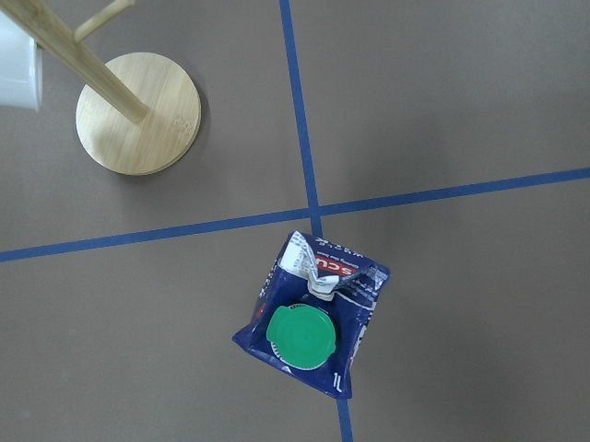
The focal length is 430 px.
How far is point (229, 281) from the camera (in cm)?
41.9
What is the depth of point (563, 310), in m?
0.398
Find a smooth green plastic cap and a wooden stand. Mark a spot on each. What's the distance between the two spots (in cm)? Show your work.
Smooth green plastic cap: pixel (301, 333), depth ≈ 21.7 cm
Wooden stand: pixel (138, 112), depth ≈ 41.7 cm
Difference across the image ≈ 22.6 cm
Depth difference = 41.7 - 21.7 = 20.0 cm
Total distance = sqrt(difference across the image^2 + depth difference^2) = sqrt(22.6^2 + 20.0^2) = 30.2 cm
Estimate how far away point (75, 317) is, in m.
0.423
